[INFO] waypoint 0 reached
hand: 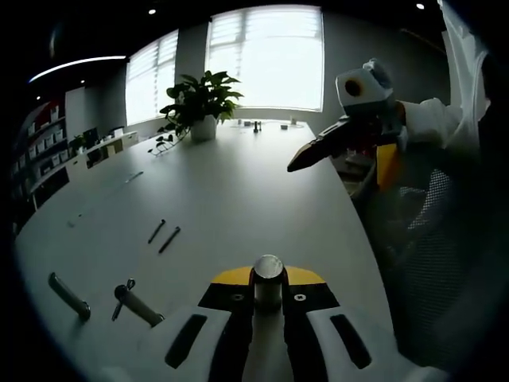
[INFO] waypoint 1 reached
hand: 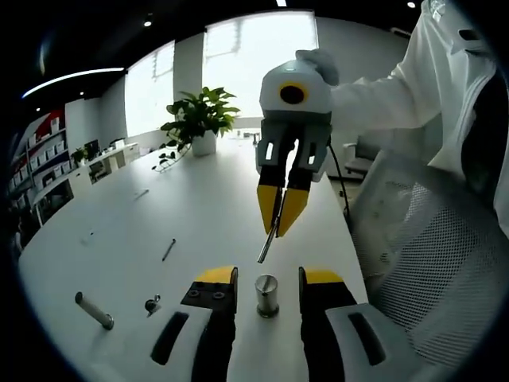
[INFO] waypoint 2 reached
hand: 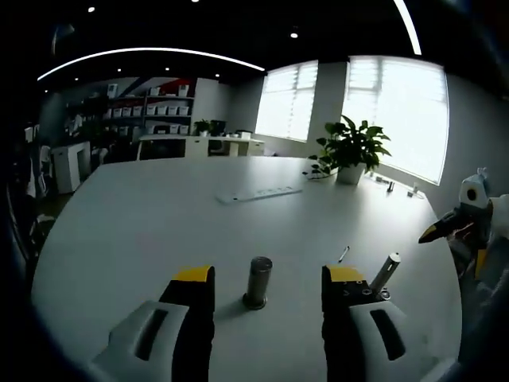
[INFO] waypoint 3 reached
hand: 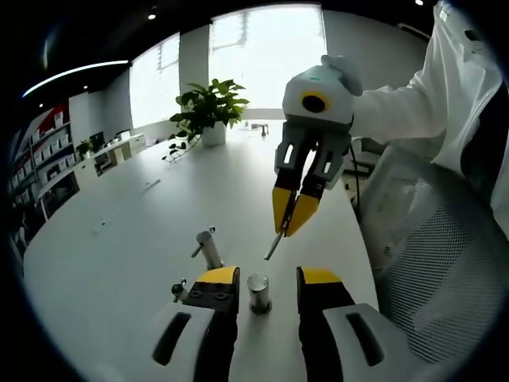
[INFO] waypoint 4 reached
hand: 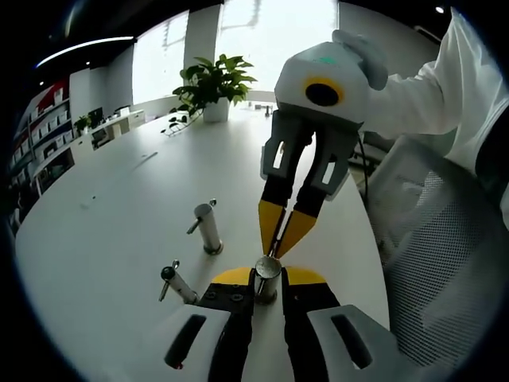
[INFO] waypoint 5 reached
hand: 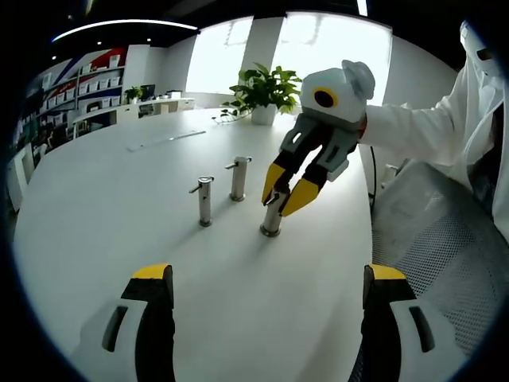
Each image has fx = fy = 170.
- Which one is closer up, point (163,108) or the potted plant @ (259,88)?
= potted plant @ (259,88)
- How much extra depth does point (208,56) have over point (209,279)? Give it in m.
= 2.56
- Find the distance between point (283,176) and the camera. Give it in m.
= 0.19
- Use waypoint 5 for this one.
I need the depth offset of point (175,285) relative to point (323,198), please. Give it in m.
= -0.19
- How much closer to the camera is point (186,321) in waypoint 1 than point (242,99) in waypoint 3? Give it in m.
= 0.67
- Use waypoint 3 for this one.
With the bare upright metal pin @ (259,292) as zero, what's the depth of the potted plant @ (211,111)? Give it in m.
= 0.58
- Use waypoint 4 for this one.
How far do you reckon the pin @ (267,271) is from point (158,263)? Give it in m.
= 0.15
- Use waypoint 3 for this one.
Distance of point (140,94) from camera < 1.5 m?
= No.
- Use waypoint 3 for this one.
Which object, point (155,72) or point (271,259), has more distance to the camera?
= point (155,72)
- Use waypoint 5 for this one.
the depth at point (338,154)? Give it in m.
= 0.17
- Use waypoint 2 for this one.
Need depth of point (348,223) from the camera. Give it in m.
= 0.38
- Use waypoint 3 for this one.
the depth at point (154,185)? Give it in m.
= 0.45
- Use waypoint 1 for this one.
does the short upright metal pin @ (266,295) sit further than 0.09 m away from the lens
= Yes.
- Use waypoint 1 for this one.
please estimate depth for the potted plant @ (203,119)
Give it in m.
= 0.71
